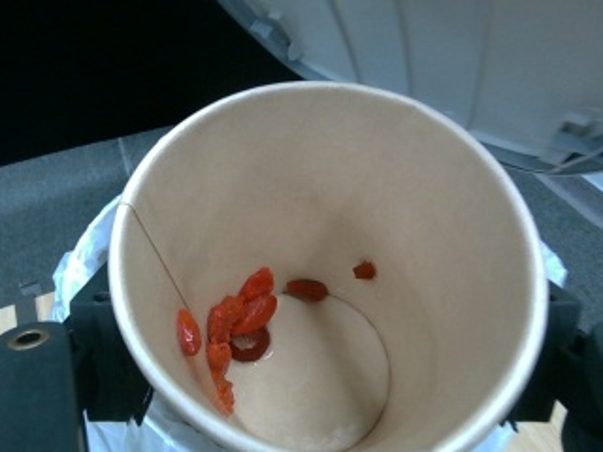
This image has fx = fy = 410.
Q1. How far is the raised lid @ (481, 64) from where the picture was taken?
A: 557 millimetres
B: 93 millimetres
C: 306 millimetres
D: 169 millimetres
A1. D: 169 millimetres

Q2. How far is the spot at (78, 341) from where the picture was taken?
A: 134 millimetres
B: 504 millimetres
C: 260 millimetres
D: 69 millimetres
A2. D: 69 millimetres

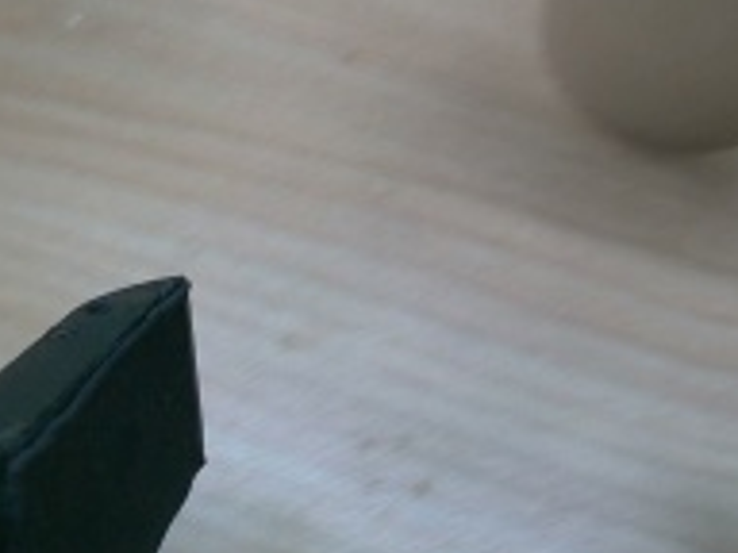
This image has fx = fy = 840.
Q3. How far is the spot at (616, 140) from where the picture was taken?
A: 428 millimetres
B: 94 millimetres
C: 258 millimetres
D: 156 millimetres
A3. D: 156 millimetres

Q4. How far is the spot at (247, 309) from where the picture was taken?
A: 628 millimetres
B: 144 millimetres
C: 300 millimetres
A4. B: 144 millimetres

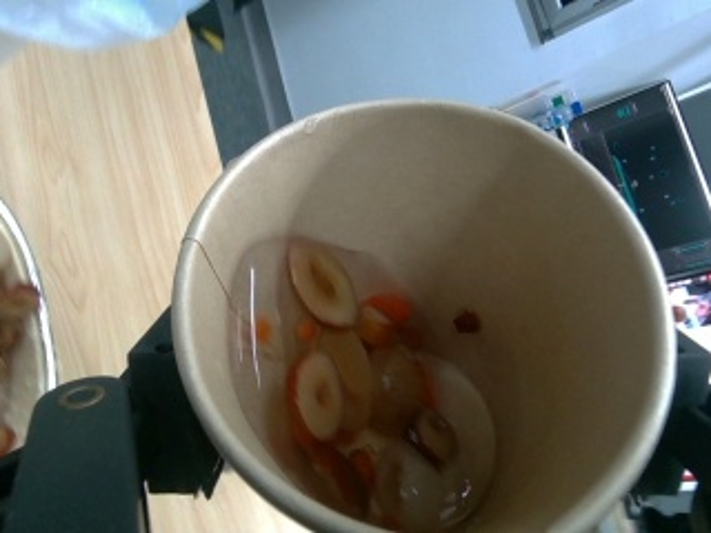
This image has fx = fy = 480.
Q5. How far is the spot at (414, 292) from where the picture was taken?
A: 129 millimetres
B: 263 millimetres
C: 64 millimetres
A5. A: 129 millimetres

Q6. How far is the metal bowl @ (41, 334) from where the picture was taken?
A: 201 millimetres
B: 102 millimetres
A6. A: 201 millimetres

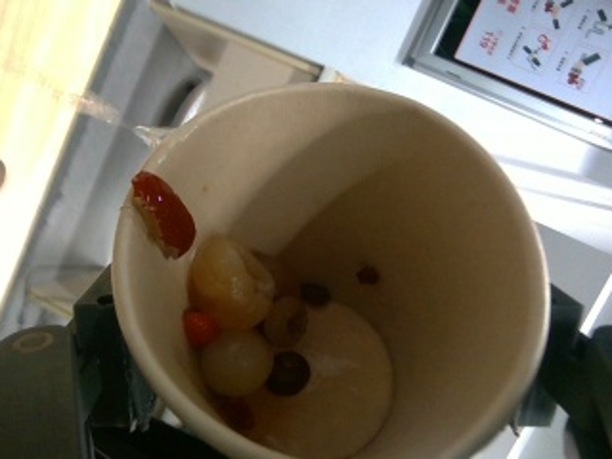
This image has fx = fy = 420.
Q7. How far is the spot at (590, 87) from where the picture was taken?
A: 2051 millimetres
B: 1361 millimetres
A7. B: 1361 millimetres

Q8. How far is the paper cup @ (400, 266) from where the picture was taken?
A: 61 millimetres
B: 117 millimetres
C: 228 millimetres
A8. B: 117 millimetres

